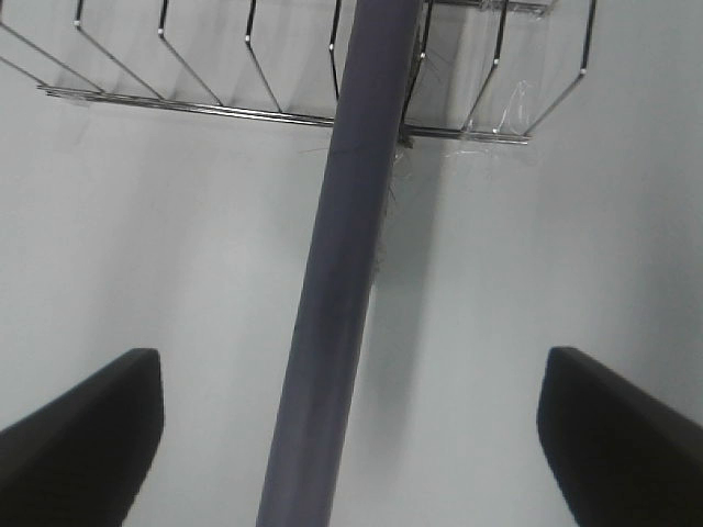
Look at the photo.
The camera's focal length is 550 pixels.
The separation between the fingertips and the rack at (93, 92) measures 31 centimeters.
